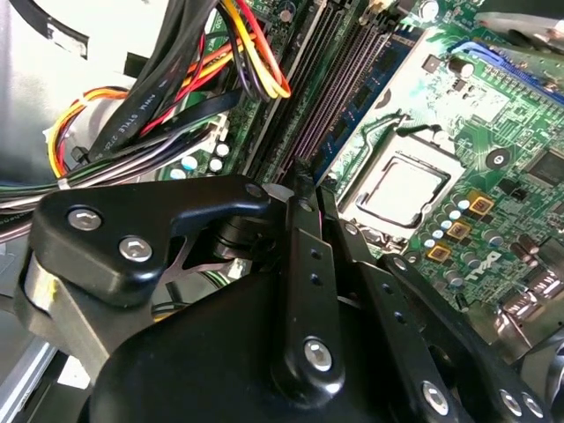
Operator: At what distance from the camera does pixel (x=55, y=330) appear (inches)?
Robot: It's about 2.9 in away.
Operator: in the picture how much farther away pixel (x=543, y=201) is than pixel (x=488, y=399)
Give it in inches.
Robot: I'd say 4.6 in.
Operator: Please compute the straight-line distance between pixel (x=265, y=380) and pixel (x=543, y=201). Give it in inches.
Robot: It's about 8.0 in.
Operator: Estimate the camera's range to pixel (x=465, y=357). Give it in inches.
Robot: I'd say 3.5 in.
